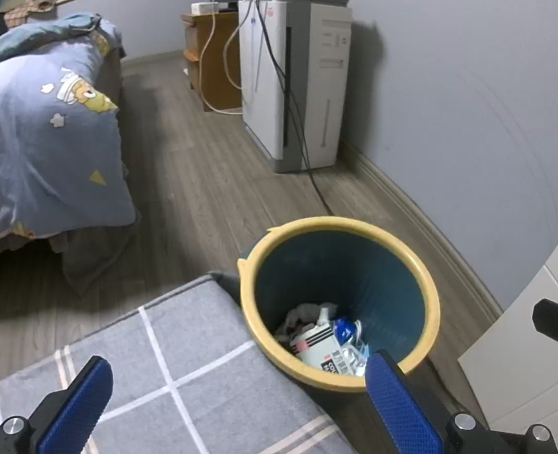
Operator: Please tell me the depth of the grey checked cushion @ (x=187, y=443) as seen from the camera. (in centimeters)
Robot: roughly 25.8 cm
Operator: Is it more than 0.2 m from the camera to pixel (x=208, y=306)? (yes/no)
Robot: yes
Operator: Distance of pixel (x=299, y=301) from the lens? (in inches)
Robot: roughly 21.8 in
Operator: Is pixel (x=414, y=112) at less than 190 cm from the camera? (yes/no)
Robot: yes
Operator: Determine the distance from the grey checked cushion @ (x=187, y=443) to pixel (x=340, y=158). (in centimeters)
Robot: roughly 105.9 cm
